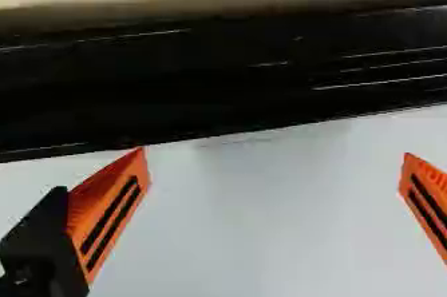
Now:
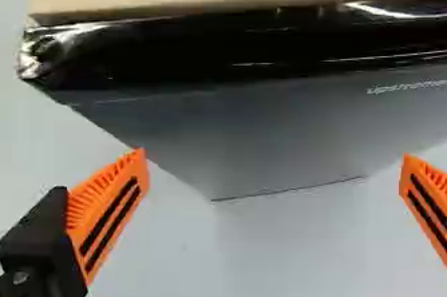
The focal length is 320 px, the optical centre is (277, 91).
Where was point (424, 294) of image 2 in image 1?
[395, 234]
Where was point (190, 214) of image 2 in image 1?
[167, 163]
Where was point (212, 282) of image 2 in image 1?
[191, 228]
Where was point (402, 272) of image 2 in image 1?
[375, 214]
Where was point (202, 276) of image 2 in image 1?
[181, 222]
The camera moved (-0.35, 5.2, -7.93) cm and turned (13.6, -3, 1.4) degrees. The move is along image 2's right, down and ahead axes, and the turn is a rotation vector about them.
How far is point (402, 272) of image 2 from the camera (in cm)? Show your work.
In image 1: (375, 214)
Lens distortion: small
With the camera's turn undone = (375, 214) rotated by (-13.6, 3, -1.4) degrees = (413, 312)
Shift in y = 312 - 272 = 40 px
Pixels from centre = 312 - 91 = 221 px
Depth = (focal length * move down - pixels from centre * move ahead) / shift = (320 * 5.2 - 221 * (-7.93)) / 40 = (1664 - (-1752.53)) / 40 = 3416.53 / 40 = 85.4 cm
